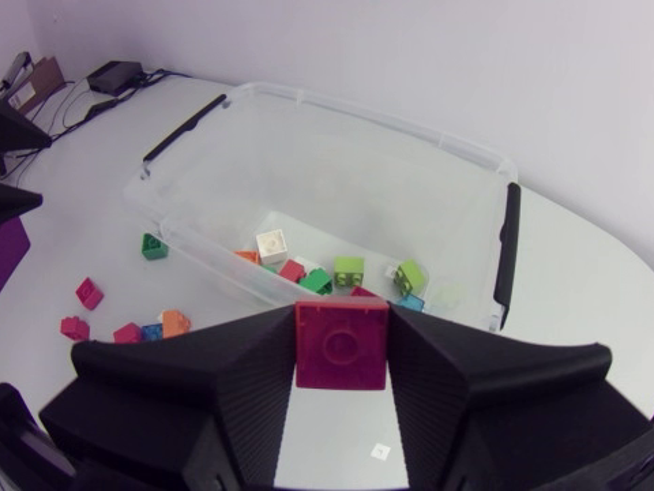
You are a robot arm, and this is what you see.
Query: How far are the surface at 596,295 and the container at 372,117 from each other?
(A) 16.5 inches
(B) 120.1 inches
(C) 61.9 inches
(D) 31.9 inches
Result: (A) 16.5 inches
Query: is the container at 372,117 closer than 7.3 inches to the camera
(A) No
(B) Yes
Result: (A) No
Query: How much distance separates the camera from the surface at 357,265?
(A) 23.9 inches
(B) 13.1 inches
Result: (B) 13.1 inches
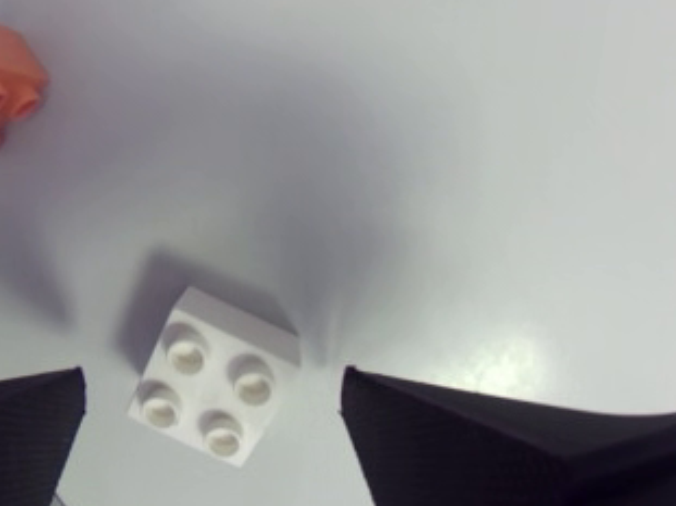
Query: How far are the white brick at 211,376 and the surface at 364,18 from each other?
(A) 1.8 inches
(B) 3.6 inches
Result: (B) 3.6 inches
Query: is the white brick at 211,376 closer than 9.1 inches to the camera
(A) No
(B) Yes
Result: (B) Yes
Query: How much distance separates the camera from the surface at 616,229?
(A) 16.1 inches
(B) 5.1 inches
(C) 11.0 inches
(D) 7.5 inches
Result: (B) 5.1 inches
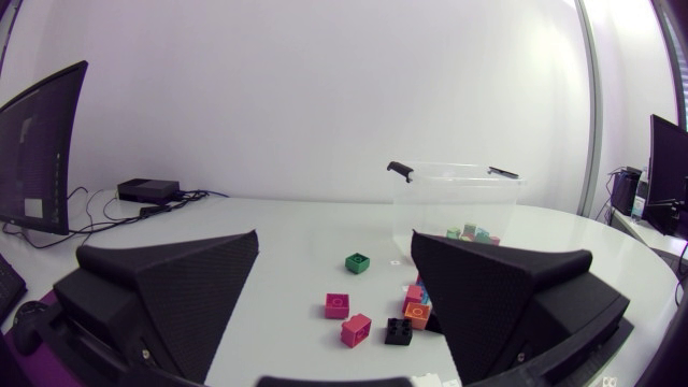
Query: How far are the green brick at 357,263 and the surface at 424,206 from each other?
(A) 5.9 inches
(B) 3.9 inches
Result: (A) 5.9 inches
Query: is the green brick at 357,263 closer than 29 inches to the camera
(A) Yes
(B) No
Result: (A) Yes
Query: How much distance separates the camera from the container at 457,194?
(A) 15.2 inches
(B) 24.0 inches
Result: (A) 15.2 inches
